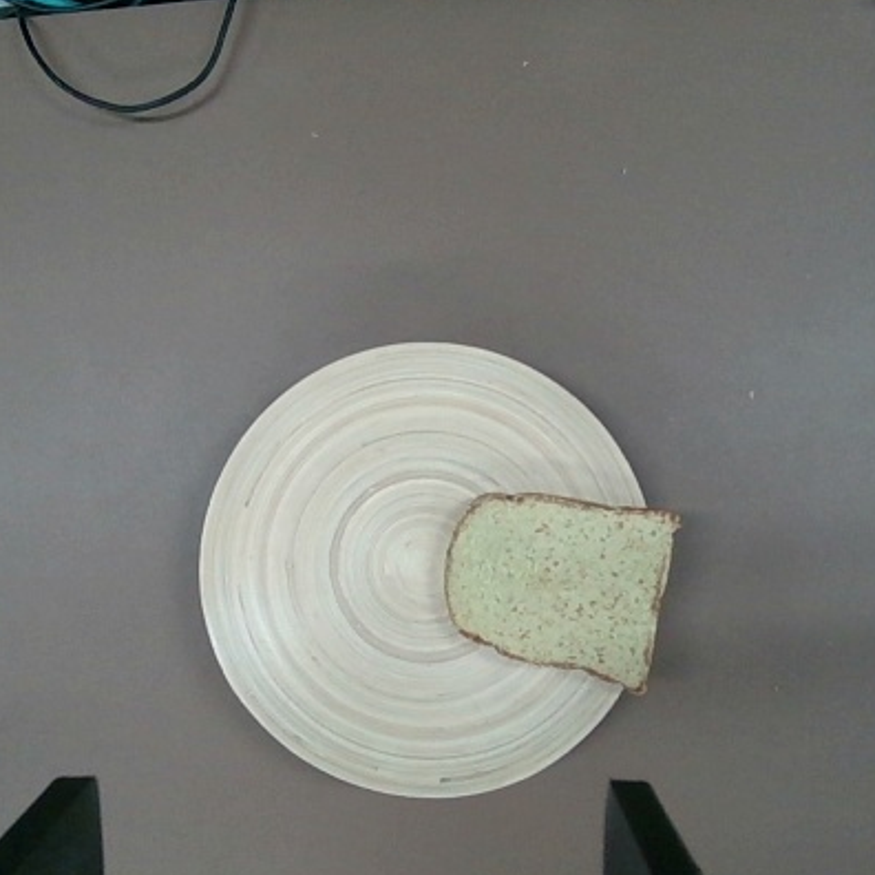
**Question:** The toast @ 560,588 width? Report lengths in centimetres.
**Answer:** Approx. 14.3 cm.

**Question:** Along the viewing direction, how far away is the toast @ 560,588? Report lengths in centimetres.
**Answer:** Approx. 55.5 cm.

